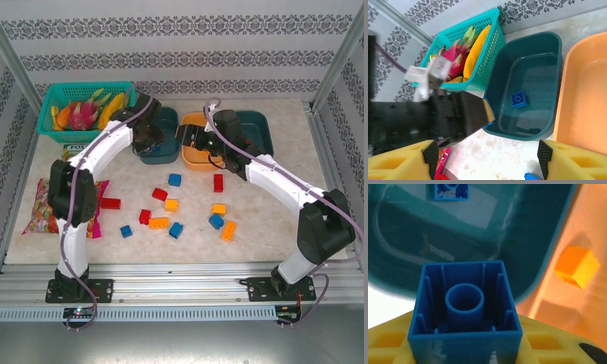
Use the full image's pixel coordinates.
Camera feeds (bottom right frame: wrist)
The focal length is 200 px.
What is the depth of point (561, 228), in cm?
17.7
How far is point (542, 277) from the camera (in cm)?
17.8
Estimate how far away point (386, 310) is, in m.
0.199
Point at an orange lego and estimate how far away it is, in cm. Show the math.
Pixel: (577, 266)
Edges: (566, 282), (587, 248)
Apparent size = √((587 − 566)² + (282 − 248)²) = 40 px
Actual size ≈ 5.0 cm
Depth = focal length × actual size / apparent size = 200 × 5.0 / 40 = 25.0 cm
